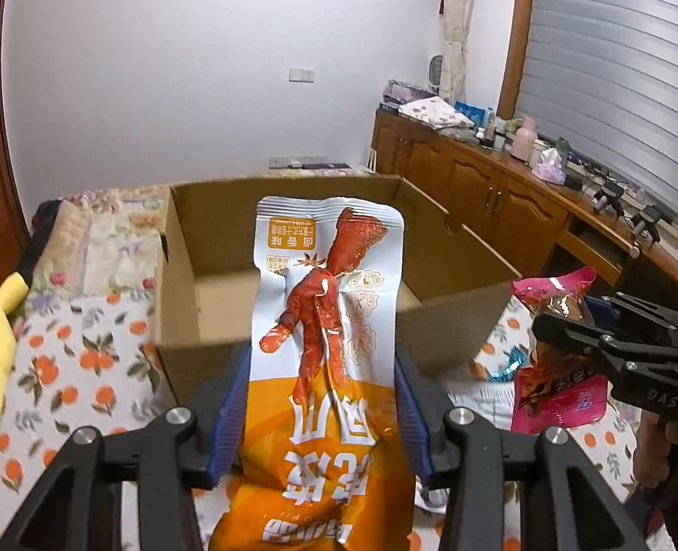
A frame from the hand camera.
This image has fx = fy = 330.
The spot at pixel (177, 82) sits 149.9 centimetres from the camera.
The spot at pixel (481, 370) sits 34.4 centimetres from the camera.
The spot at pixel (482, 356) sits 36.2 centimetres from the camera.
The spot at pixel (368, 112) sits 216.7 centimetres from the camera.
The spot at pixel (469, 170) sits 156.6 centimetres from the camera.
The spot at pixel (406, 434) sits 9.0 centimetres from the camera.
